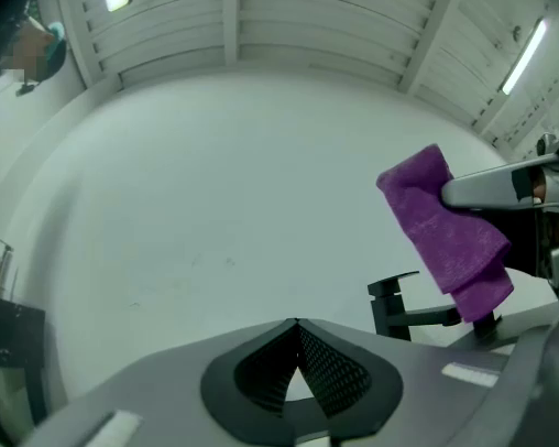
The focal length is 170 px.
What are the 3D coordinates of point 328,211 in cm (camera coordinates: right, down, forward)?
(11.3, -2.8, 37.6)

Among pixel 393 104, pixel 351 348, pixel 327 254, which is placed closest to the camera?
pixel 351 348

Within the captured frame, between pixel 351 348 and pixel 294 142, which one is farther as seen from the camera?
pixel 294 142

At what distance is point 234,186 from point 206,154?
0.550ft

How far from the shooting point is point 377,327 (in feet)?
0.710

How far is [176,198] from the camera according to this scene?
37.8cm

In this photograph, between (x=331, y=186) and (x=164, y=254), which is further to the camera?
(x=331, y=186)

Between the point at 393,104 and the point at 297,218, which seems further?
the point at 393,104

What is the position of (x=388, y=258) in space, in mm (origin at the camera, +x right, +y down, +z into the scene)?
(246, 75, 321)

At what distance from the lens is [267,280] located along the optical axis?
0.959 feet

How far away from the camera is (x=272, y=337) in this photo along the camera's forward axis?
79 millimetres

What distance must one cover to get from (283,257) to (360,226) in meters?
0.196

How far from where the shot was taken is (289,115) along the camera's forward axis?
0.617m

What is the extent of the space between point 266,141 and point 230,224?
1.018 ft

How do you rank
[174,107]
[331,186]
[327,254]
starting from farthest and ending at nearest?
1. [174,107]
2. [331,186]
3. [327,254]

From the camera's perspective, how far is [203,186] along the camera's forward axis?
0.400m

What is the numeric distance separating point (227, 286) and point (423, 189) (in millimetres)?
316

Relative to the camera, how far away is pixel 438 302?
0.265m

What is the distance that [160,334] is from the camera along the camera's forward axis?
227 mm

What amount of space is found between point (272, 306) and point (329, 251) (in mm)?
157

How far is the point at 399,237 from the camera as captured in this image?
348 millimetres

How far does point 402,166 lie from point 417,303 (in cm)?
32.8

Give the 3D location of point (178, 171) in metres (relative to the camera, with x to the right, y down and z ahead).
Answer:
(-0.281, -0.148, 0.428)
